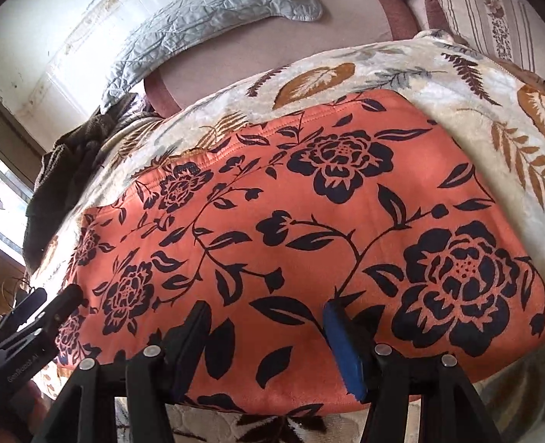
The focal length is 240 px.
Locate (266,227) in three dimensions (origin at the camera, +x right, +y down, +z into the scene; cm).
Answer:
(-0.4, 0.4, 15.7)

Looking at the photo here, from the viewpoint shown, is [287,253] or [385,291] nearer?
[385,291]

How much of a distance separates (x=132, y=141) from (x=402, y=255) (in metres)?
0.670

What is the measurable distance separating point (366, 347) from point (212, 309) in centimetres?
8.9

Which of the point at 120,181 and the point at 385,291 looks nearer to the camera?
the point at 385,291

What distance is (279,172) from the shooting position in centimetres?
18.0

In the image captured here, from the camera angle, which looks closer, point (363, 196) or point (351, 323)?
point (351, 323)

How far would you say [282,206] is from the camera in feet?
0.539

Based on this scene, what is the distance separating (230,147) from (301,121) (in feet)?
0.266

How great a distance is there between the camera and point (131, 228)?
0.247m

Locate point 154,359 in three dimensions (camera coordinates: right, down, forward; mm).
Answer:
(-42, 48, 65)

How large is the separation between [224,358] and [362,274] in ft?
0.275

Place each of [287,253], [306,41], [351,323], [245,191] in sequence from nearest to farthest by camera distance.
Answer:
[351,323]
[287,253]
[245,191]
[306,41]

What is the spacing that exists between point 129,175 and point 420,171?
0.488 meters

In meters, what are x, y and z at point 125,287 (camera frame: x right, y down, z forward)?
(-0.134, 0.058, 0.180)

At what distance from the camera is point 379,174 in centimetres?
14.9

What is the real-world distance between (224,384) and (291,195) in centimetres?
12.7

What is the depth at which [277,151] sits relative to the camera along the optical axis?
214 mm

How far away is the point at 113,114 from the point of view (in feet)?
2.045

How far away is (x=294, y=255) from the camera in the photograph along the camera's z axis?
13.7 cm

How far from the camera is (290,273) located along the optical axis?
13.1 centimetres

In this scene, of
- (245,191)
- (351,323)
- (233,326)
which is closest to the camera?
(351,323)

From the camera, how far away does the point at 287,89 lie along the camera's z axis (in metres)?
0.356
